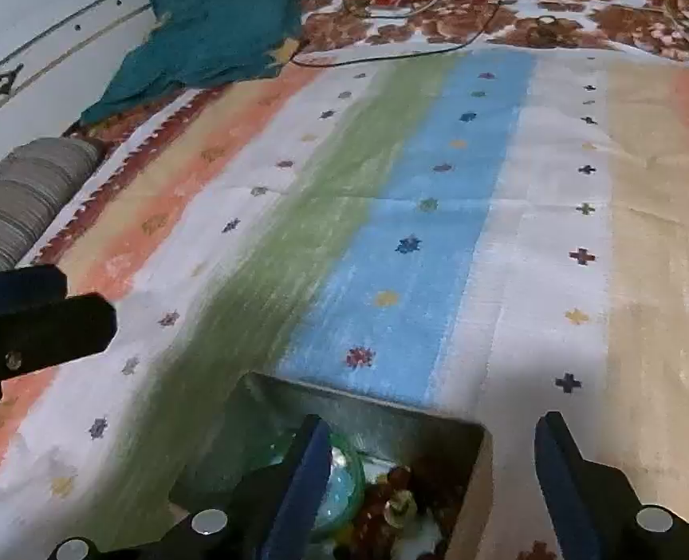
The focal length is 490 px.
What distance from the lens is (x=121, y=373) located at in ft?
1.24

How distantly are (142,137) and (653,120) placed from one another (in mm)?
766

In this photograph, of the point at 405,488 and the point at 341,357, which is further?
the point at 341,357

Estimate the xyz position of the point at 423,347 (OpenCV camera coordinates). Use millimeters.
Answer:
(53, 46, 329)

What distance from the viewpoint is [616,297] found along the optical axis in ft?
1.01

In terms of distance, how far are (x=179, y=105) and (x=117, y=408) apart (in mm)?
653

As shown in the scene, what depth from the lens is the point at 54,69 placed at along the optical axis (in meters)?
0.93

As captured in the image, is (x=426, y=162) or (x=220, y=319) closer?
(x=220, y=319)

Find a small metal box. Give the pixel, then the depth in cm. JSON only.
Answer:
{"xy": [466, 507], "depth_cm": 18.3}

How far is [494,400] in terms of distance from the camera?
283 millimetres

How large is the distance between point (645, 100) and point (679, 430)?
0.45 meters

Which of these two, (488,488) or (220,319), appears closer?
(488,488)

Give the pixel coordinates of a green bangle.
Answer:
(343, 487)

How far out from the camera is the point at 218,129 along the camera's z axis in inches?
27.26

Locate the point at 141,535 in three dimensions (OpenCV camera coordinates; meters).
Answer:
(-0.138, 0.157, 0.266)

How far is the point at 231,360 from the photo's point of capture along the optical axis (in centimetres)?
36.0

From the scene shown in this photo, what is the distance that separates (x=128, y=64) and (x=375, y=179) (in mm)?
737

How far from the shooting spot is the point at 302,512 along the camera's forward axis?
9.4 centimetres

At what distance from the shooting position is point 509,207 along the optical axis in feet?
1.33
